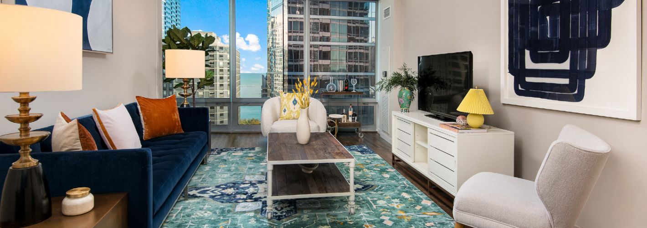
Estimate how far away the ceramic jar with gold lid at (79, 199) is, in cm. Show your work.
Edges: (61, 202), (94, 201)
Actual size: about 14.1 cm
Apparent size = sqrt((94 - 61)^2 + (202 - 201)^2) = 33 px
Focal length: about 380 px
Distance from the camera = focal length * actual size / apparent size = 380 * 14.1 / 33 = 162.4 cm
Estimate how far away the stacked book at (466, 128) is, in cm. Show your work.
Edges: (439, 124), (487, 132)
Actual size: about 37.2 cm
Apparent size = sqrt((487 - 439)^2 + (132 - 124)^2) = 49 px
Distance from the camera = focal length * actual size / apparent size = 380 * 37.2 / 49 = 288.5 cm
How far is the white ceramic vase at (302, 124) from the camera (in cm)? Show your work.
Edges: (301, 108), (304, 144)
Actual size: about 32.3 cm
Apparent size = sqrt((304 - 301)^2 + (144 - 108)^2) = 36 px
Distance from the camera = focal length * actual size / apparent size = 380 * 32.3 / 36 = 340.9 cm
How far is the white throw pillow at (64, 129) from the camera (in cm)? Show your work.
Edges: (62, 112), (62, 151)
Actual size: about 20.4 cm
Apparent size = 151 - 112 = 39 px
Distance from the camera = focal length * actual size / apparent size = 380 * 20.4 / 39 = 198.8 cm
